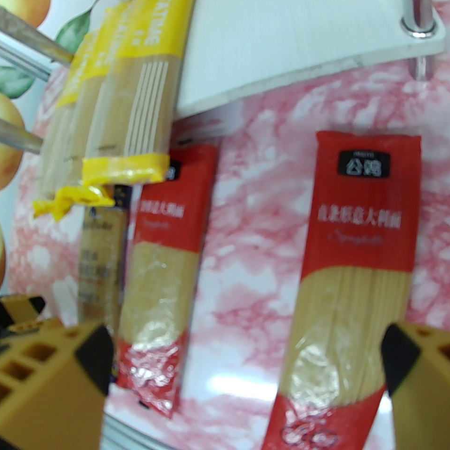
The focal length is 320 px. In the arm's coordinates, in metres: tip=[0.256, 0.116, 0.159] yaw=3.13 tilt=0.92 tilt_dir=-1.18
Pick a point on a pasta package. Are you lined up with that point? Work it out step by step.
Pasta package: pixel (361, 239)
Spot straight below the gripper: (339, 321)
Gap right in the picture ≈ 0.019 m
Gap up in the picture ≈ 0.056 m
Picture right, in the arm's axes = (cos(yaw), sin(yaw)) = (cos(3.13), sin(3.13)) = (-1.000, 0.012)
Picture up, in the arm's axes = (-sin(yaw), cos(yaw)) = (-0.012, -1.000)
Move = gap right · picture right + gap up · picture up = 0.019 · (-1.000, 0.012) + 0.056 · (-0.012, -1.000) = (-0.020, -0.056) m
Target = tip + move = (0.256, 0.116) + (-0.020, -0.056) = (0.236, 0.060) m
Distance to move = √((-0.020)² + (-0.056)²) = 0.059 m
Lined up (within 0.02 m)? 0.059 ≥ 0.02, so no
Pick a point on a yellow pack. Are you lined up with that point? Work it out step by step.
Yellow pack: pixel (128, 145)
Spot straight below the gripper: (339, 321)
Gap right in the picture ≈ -0.145 m
Gap up in the picture ≈ 0.140 m
Picture right, in the arm's axes = (cos(yaw), sin(yaw)) = (cos(3.13), sin(3.13)) = (-1.000, 0.012)
Picture up, in the arm's axes = (-sin(yaw), cos(yaw)) = (-0.012, -1.000)
Move = gap right · picture right + gap up · picture up = -0.145 · (-1.000, 0.012) + 0.140 · (-0.012, -1.000) = (0.143, -0.142) m
Target = tip + move = (0.256, 0.116) + (0.143, -0.142) = (0.399, -0.026) m
Distance to move = √(0.143² + (-0.142)²) = 0.202 m
Lined up (within 0.02 m)? 0.202 ≥ 0.02, so no
